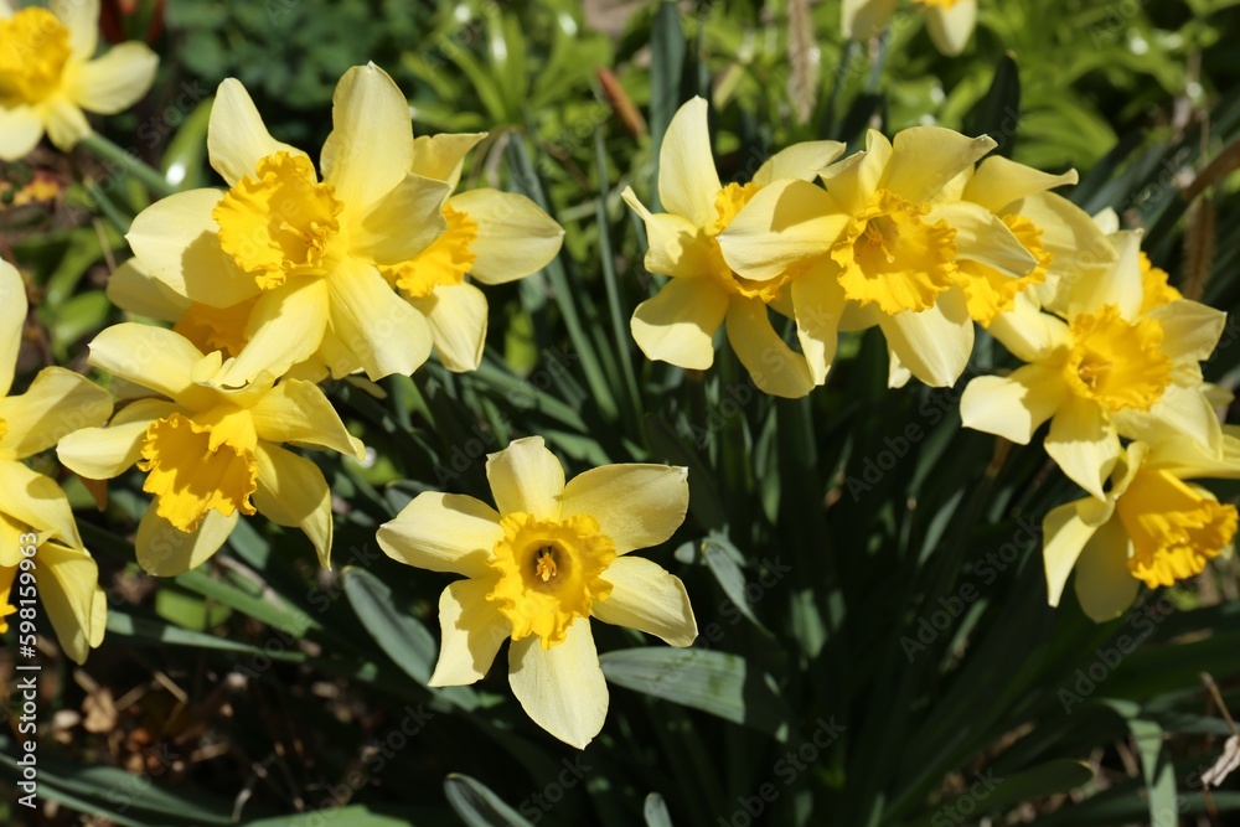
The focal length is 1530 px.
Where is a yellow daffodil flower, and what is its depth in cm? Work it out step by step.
Location: (304, 236)
Edge pixels: (232, 384), (383, 72)
Size in pixels = √((383 − 232)² + (384 − 72)²) = 347 px
Real size ≈ 9.2 cm
Distance from the camera = focal length × real size ÷ size in pixels = 1530 × 9.2 ÷ 347 = 40.6 cm
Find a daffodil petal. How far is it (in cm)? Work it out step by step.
Location: (367, 138)
Edge pixels: (361, 208), (372, 63)
Size in pixels = √((372 − 361)² + (208 − 63)²) = 145 px
Real size ≈ 3.9 cm
Distance from the camera = focal length × real size ÷ size in pixels = 1530 × 3.9 ÷ 145 = 41.2 cm
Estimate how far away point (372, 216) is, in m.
0.41
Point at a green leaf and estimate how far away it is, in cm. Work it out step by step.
Location: (701, 685)
Edge pixels: (604, 655), (783, 707)
Size in pixels = √((783 − 604)² + (707 − 655)²) = 186 px
Real size ≈ 5.5 cm
Distance from the camera = focal length × real size ÷ size in pixels = 1530 × 5.5 ÷ 186 = 45.2 cm
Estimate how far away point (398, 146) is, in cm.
41.3
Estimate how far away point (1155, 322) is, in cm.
45.2
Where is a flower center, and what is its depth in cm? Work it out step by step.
Location: (549, 573)
Edge pixels: (513, 639), (580, 515)
Size in pixels = √((580 − 513)² + (639 − 515)²) = 141 px
Real size ≈ 3.8 cm
Distance from the camera = focal length × real size ÷ size in pixels = 1530 × 3.8 ÷ 141 = 41.2 cm
